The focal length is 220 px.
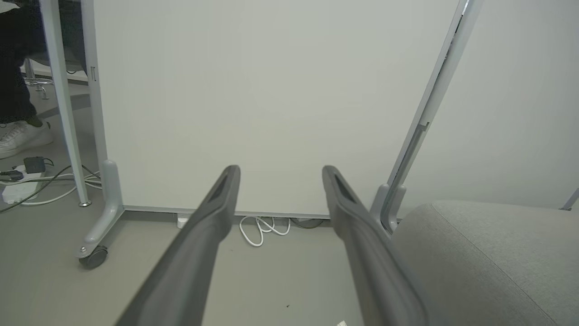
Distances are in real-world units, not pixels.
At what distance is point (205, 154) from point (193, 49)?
30.1 cm

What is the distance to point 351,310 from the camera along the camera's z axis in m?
0.622

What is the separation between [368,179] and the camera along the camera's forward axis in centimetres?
84.2

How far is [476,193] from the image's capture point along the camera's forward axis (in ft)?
3.171

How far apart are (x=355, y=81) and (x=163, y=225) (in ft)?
2.669

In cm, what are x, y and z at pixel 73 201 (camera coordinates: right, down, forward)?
(-81.1, 17.0, 79.6)

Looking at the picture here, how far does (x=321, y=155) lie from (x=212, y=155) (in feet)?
1.185

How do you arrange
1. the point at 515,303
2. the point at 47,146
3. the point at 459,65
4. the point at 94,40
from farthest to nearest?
the point at 47,146
the point at 459,65
the point at 94,40
the point at 515,303

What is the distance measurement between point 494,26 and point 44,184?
1706mm

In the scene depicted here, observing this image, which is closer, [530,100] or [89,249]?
[89,249]

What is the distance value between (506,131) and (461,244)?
0.677 m

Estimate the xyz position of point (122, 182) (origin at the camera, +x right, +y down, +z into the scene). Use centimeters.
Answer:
(-53.3, 8.4, 69.4)

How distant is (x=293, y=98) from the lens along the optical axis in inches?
26.27

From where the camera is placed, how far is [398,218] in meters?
0.956

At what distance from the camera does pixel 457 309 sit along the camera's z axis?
427mm

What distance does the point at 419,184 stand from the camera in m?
0.892

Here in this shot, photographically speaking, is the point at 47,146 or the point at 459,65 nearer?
the point at 459,65

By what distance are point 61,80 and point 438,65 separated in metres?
1.192

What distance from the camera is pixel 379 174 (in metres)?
0.839

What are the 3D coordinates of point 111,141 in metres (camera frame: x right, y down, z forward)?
(-0.523, -0.043, 0.637)

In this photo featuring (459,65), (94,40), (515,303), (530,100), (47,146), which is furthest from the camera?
(47,146)

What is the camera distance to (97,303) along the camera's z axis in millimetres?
513

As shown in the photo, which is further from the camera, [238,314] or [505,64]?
[505,64]
